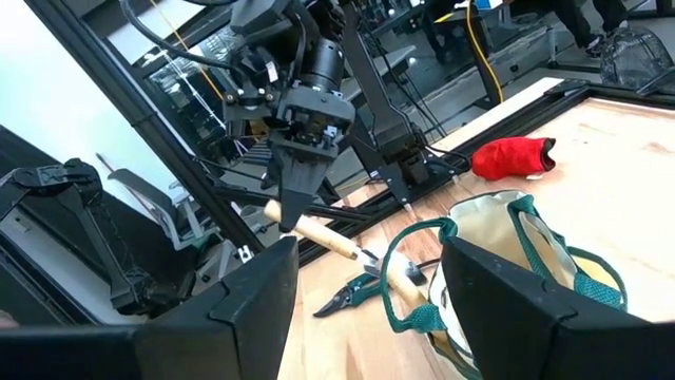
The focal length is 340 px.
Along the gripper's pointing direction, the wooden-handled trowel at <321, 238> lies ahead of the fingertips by 190 millimeters.
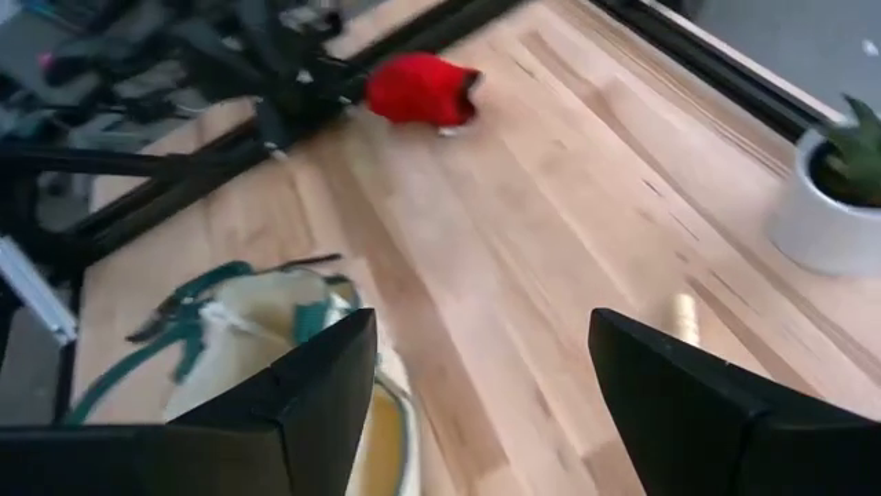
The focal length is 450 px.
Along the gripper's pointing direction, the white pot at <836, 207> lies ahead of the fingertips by 156 millimeters.
